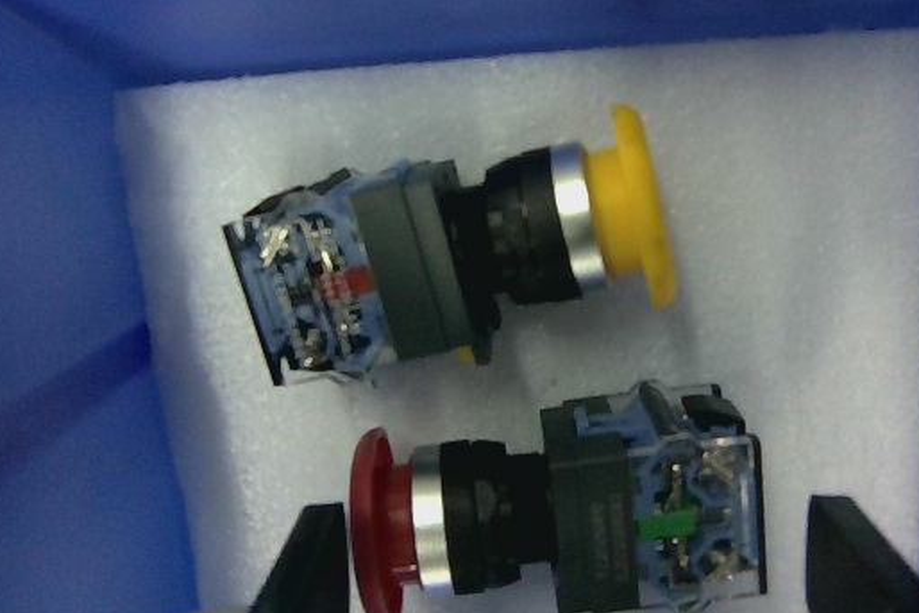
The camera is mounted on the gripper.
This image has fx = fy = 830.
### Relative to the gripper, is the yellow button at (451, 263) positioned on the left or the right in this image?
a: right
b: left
b

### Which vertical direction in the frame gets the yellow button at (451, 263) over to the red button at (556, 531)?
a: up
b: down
b

